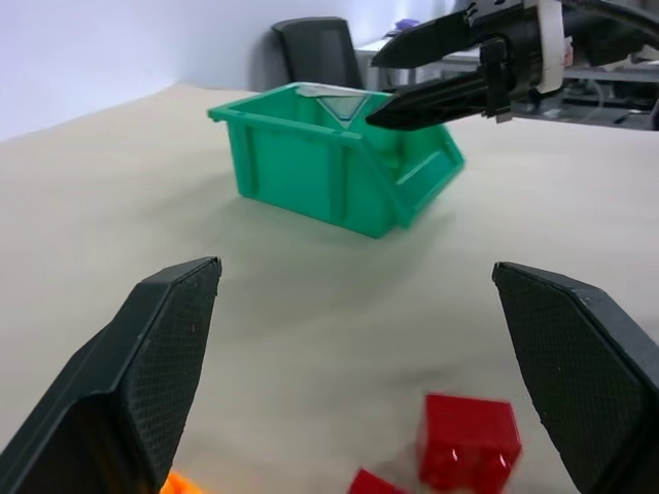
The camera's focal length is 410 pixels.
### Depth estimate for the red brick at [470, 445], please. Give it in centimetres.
It's about 14.0 cm away.

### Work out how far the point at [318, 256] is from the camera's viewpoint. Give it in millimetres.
I'd say 289 mm.

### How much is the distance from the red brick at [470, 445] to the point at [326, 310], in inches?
roughly 4.6 in

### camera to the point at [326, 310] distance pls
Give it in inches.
It's about 9.4 in away.

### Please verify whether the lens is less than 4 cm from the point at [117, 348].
no

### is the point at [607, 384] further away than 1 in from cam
yes

